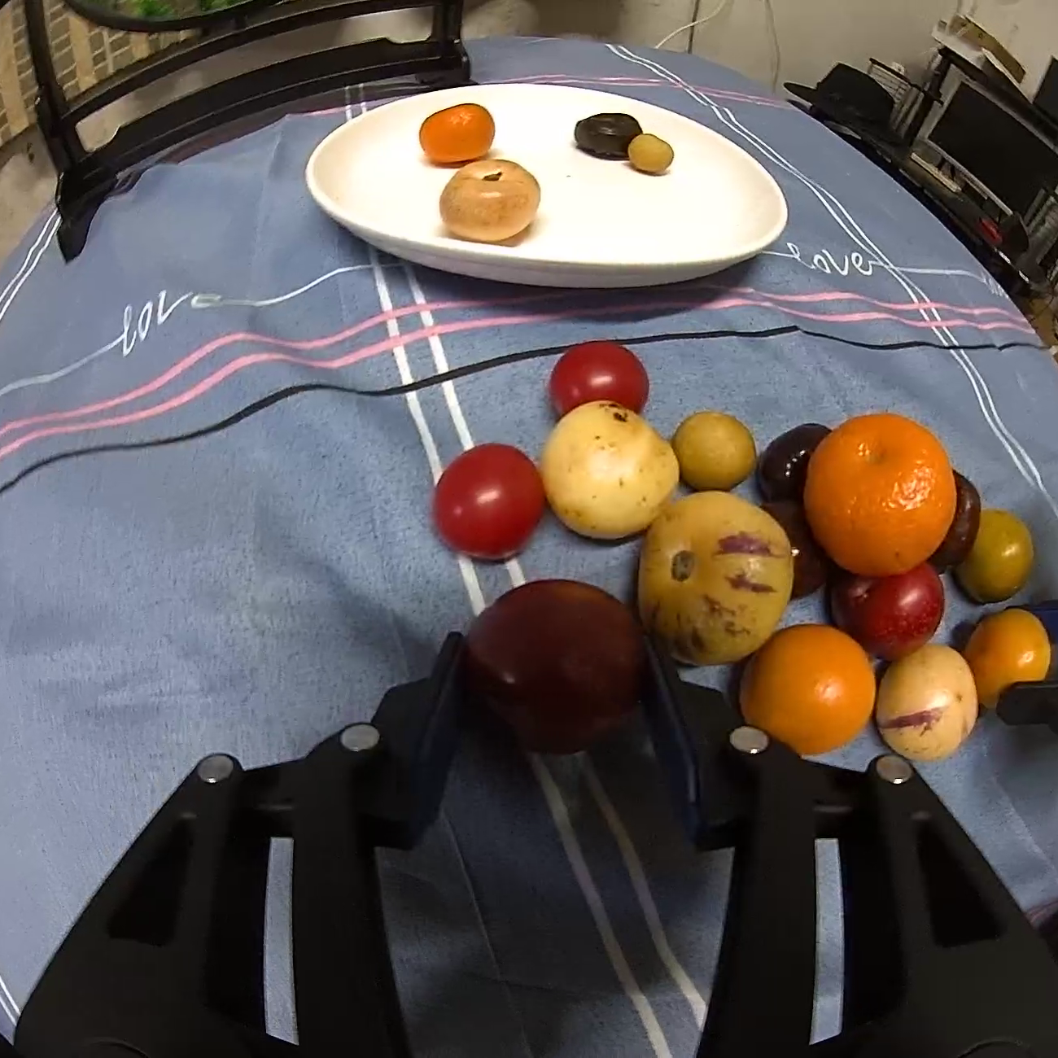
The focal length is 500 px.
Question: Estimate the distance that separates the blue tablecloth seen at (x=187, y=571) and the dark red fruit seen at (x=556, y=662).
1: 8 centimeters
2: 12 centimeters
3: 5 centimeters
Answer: 2

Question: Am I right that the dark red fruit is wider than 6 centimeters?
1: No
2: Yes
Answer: 1

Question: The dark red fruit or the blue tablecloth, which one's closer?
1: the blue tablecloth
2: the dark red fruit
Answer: 2

